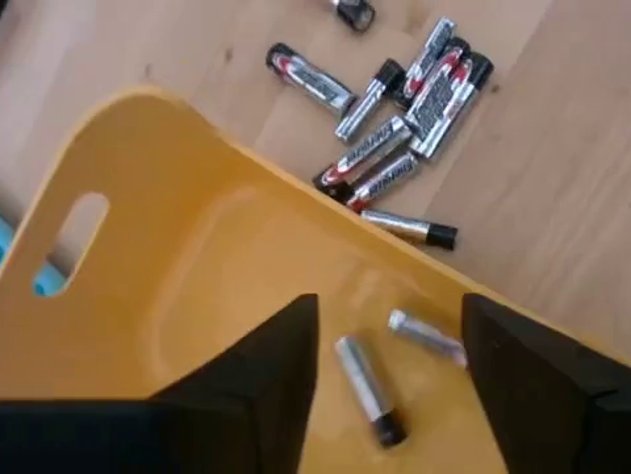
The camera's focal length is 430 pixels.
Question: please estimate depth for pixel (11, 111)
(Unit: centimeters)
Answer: The depth is 28.5 centimeters.

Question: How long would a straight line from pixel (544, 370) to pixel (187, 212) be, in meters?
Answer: The distance is about 0.183 meters.

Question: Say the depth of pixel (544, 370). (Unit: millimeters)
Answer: 65 millimeters from the camera.

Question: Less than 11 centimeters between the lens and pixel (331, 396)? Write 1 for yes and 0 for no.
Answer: 0

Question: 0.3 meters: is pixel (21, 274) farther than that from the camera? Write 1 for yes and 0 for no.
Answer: 0

